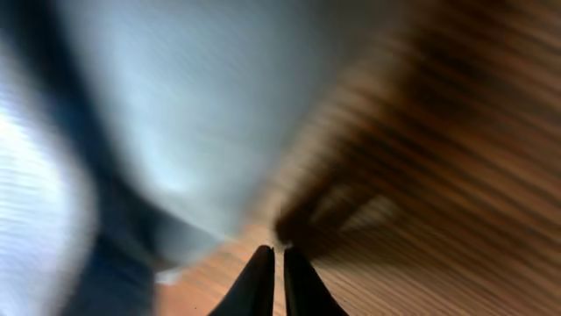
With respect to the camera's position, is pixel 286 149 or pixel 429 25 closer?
pixel 429 25

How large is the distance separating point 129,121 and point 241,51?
4.9 cm

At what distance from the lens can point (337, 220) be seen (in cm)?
8.1

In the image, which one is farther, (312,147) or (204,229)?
(204,229)

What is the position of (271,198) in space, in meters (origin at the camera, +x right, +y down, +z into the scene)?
(-0.002, 0.013, 0.087)

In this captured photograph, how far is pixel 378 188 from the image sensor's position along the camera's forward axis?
0.070m

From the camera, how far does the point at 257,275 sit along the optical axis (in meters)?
0.070

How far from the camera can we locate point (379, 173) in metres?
0.068

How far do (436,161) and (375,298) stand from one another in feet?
0.181

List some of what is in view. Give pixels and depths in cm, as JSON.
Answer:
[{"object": "blurred blue T-shirt", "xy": [194, 104], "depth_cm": 8.0}]

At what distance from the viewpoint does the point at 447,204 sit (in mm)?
64

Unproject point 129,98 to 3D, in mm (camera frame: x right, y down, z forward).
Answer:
(-46, -18, 87)

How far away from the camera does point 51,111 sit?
0.101 metres

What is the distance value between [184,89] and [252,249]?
60mm

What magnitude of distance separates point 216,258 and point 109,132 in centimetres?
6.2

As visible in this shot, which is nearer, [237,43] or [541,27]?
[541,27]

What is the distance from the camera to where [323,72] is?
2.38 inches

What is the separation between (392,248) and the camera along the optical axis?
0.256ft
